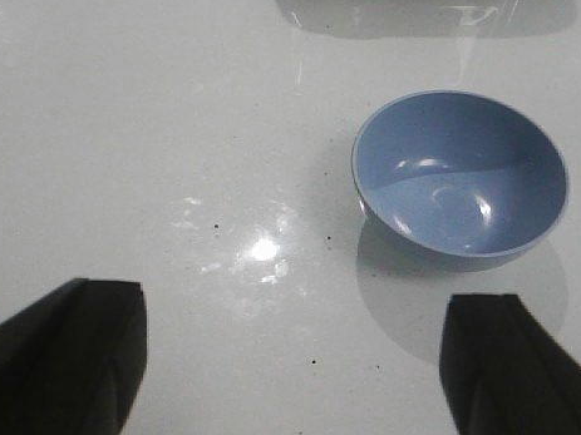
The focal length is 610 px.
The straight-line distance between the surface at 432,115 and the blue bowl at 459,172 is 0.047 m.
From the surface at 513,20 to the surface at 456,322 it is 0.519 m.
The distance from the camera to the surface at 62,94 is 0.504 m.
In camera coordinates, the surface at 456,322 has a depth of 0.103 m.
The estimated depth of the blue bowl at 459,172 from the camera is 0.446 m.
